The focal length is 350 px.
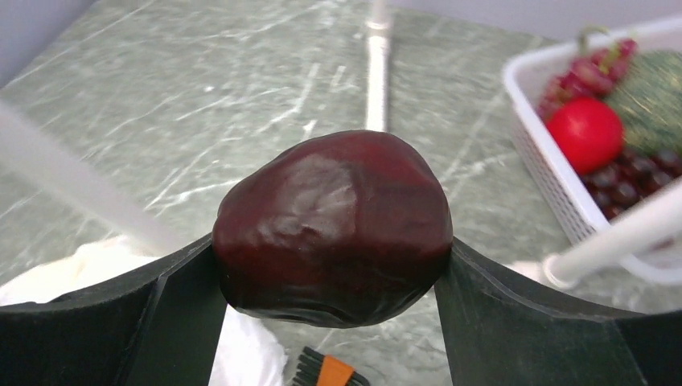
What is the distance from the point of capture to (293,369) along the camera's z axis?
353 mm

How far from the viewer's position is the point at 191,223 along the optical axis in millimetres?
432

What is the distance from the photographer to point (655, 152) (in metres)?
0.36

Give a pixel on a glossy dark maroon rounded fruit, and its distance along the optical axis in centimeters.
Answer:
(322, 202), 10.2 centimeters

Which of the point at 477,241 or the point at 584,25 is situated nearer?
the point at 477,241

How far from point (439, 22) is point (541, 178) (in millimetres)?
325

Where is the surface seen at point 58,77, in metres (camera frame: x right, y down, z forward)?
(-0.469, -0.185, 0.560)

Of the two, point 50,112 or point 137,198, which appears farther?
point 50,112

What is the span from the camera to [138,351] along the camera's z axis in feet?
0.25

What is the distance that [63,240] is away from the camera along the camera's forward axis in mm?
430

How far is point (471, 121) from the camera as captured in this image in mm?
484

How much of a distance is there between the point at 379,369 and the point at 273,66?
0.45 meters

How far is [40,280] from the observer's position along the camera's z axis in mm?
308

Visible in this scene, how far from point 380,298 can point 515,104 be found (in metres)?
0.33

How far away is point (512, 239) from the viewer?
40.5 centimetres

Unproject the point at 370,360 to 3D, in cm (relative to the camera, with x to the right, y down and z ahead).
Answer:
(2.3, 17.3, 35.4)

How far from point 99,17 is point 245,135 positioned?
411 mm

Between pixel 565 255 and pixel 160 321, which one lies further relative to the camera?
pixel 565 255
